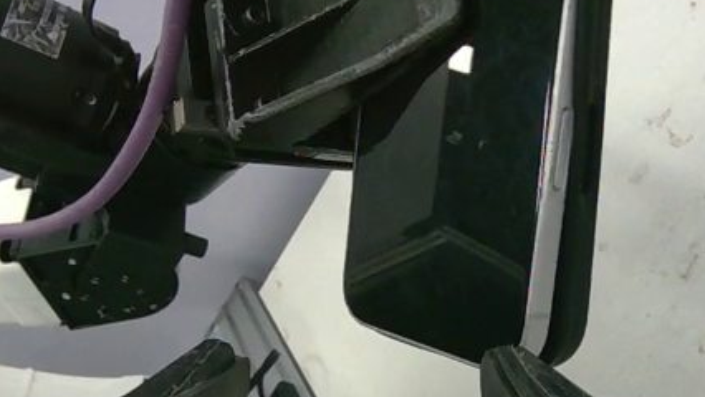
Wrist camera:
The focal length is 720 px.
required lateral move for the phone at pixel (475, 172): right
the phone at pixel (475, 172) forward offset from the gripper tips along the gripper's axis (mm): 43
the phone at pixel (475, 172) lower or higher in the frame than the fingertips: higher
